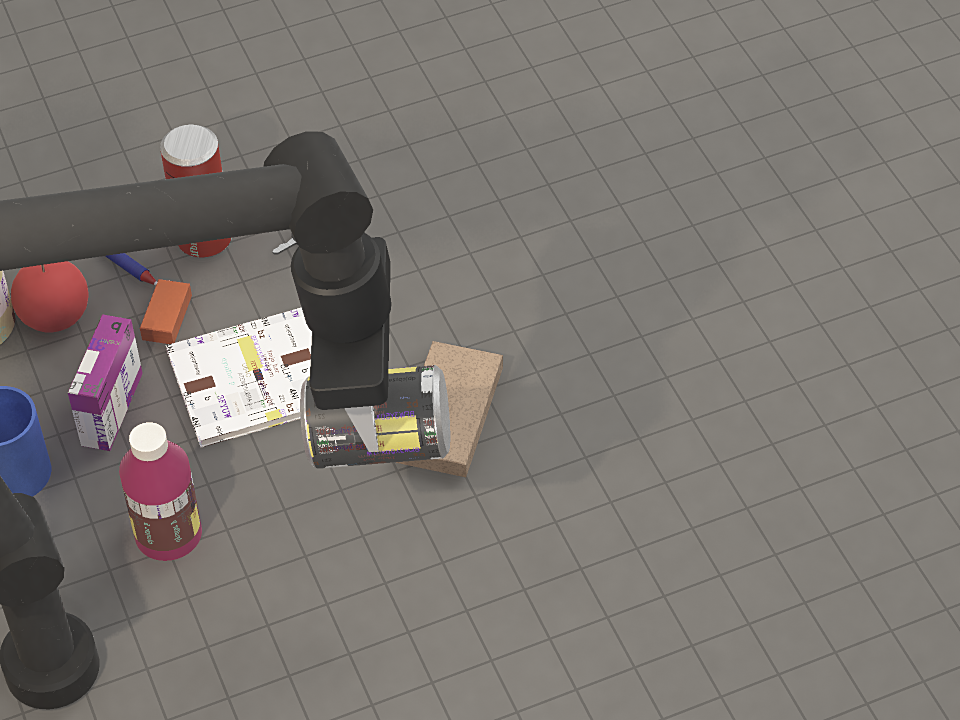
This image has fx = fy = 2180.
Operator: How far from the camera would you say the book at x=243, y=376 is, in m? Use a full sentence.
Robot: The book at x=243, y=376 lies at roughly 1.98 metres from the camera.
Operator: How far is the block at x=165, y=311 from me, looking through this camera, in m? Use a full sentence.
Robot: Seen from the camera, the block at x=165, y=311 lies at a depth of 2.02 metres.
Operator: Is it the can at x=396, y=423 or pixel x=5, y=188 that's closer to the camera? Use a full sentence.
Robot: When the can at x=396, y=423 and pixel x=5, y=188 are compared by distance to the camera, the closer is the can at x=396, y=423.
